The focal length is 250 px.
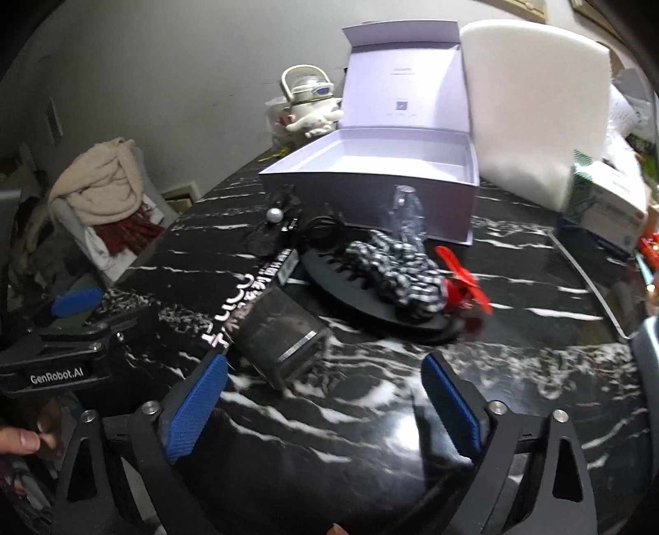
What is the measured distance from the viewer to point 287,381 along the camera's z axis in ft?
0.43

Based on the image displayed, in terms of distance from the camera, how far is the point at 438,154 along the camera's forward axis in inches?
13.26

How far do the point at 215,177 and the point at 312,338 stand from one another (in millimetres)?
931

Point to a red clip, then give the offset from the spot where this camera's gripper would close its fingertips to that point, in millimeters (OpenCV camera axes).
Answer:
(461, 284), offset (79, -34, 5)

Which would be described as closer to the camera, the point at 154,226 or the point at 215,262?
the point at 215,262

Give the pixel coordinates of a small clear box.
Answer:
[284, 333]

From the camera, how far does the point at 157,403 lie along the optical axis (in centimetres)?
6.5

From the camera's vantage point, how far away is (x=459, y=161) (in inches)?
12.85

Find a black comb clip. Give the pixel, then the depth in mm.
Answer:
(363, 296), 158 mm

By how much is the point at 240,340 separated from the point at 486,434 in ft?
0.41

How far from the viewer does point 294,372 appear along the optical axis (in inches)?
5.07

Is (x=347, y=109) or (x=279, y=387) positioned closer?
(x=279, y=387)

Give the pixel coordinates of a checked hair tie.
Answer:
(400,268)

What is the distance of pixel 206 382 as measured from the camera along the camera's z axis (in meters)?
0.09

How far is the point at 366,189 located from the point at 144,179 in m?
0.97

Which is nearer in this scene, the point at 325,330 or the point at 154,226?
the point at 325,330

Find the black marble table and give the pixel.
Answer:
(536, 371)

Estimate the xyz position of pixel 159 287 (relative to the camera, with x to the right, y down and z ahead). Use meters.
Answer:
(-0.183, 0.007, 0.238)

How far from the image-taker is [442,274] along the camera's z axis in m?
0.18

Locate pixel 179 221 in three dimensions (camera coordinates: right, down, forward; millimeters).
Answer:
(-241, -98, 364)

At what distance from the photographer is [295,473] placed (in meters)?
0.10

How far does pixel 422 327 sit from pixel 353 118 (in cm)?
38.6

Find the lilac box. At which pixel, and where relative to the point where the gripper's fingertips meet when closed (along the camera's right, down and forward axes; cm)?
(371, 185), offset (3.9, -12.0, 7.9)
